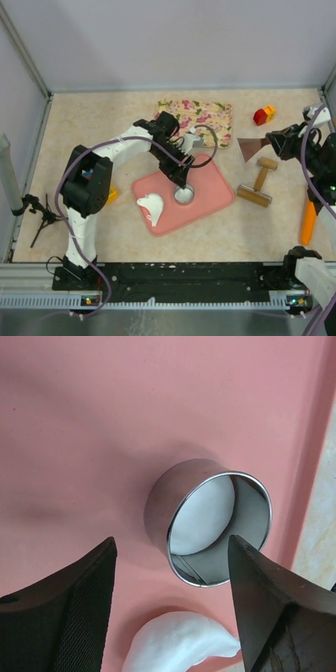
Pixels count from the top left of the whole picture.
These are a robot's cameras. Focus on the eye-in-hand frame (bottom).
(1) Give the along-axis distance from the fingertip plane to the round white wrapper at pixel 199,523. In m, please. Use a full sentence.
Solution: Along the gripper's pointing direction, the round white wrapper at pixel 199,523 lies ahead of the fingertips by 0.037 meters.
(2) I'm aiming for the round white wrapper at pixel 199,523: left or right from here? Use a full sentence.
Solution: In the photo, the round white wrapper at pixel 199,523 is found to the right of the gripper.
